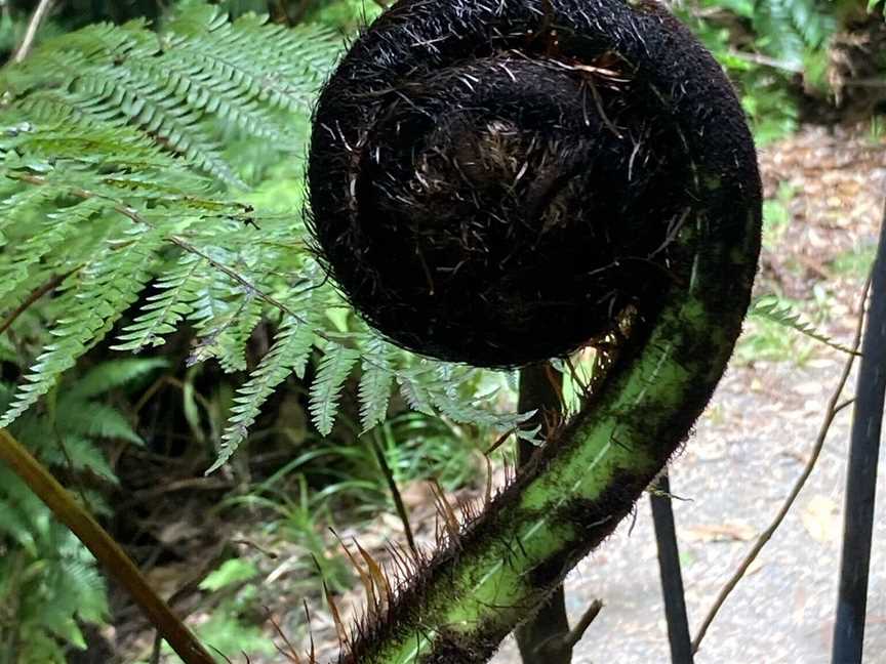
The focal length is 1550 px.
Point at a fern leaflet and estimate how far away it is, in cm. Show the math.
Pixel: (330, 385)
Edges: (318, 430), (341, 345)
Span in pixels = √((341 − 318)² + (430 − 345)²) = 88 px
True span ≈ 3.1 cm
Distance from the camera = focal length × true span ÷ span in pixels = 1550 × 3.1 ÷ 88 = 54.6 cm
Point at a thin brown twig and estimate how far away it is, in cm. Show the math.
Pixel: (797, 487)
Edges: (695, 650), (868, 281)
Span in pixels = √((868 − 695)² + (650 − 281)²) = 408 px
True span ≈ 16.4 cm
Distance from the camera = focal length × true span ÷ span in pixels = 1550 × 16.4 ÷ 408 = 62.3 cm
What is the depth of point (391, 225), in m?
0.409
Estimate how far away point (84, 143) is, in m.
0.565
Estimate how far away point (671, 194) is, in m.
0.392
